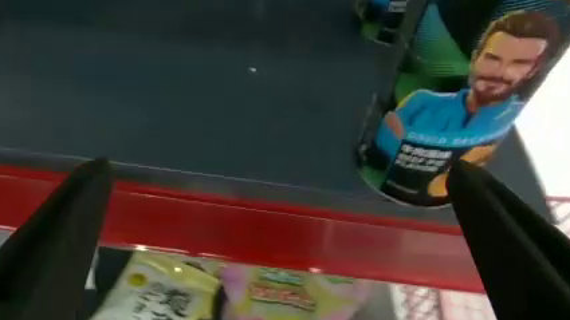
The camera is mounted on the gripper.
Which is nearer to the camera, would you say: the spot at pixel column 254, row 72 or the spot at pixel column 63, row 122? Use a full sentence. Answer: Of the spot at pixel column 254, row 72 and the spot at pixel column 63, row 122, the lower depth value goes to the spot at pixel column 63, row 122.
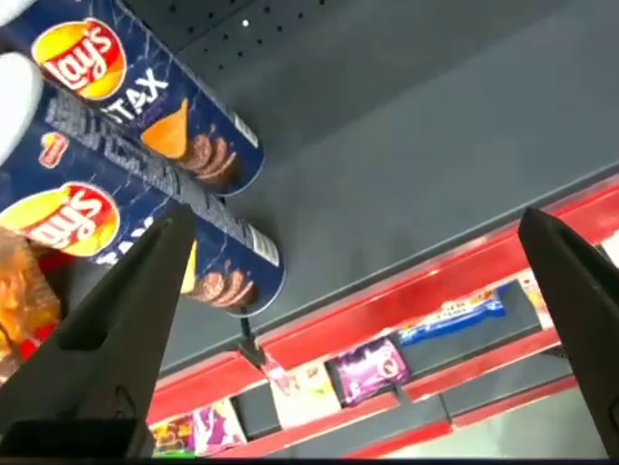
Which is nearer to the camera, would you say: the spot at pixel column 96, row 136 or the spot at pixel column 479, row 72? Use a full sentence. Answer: Of the spot at pixel column 96, row 136 and the spot at pixel column 479, row 72, the lower depth value goes to the spot at pixel column 96, row 136.
